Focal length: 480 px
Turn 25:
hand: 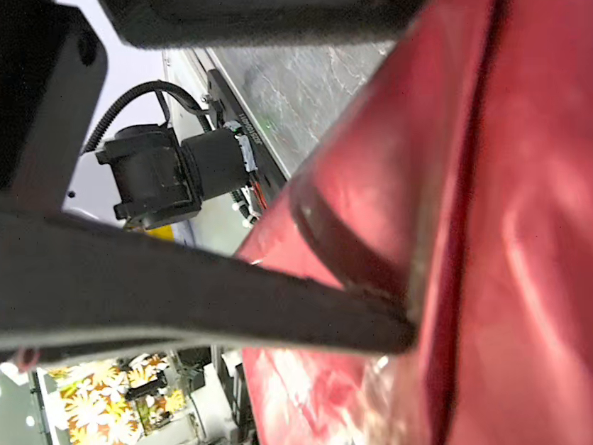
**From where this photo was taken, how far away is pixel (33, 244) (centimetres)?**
4.9 centimeters.

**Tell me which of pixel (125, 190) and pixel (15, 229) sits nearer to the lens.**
Pixel (15, 229).

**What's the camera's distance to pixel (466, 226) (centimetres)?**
4.8 centimeters.

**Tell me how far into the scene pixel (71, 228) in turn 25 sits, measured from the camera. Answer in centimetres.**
5.0 centimeters.

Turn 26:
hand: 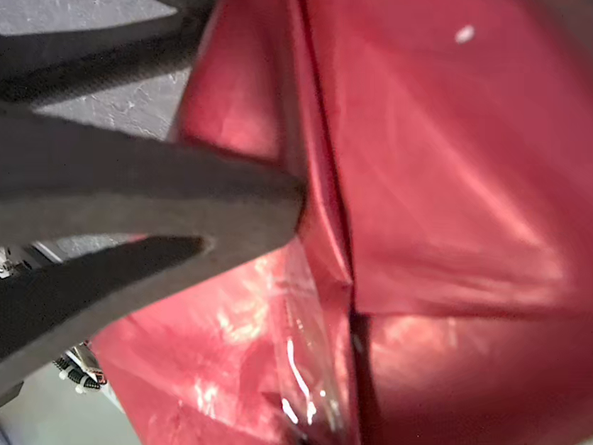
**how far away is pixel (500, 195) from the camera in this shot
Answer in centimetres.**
5.7 centimeters.

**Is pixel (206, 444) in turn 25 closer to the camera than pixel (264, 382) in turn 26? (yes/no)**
No.

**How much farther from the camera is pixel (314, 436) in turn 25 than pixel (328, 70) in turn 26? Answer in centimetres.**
4.0 centimeters.

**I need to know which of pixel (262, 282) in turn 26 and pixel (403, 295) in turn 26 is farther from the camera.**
Pixel (262, 282) in turn 26.

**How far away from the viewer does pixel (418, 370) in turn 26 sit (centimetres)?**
7.4 centimeters.

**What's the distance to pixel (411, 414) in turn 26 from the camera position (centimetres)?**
7.7 centimeters.

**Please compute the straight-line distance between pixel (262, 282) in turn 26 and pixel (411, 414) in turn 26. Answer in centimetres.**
3.6 centimeters.

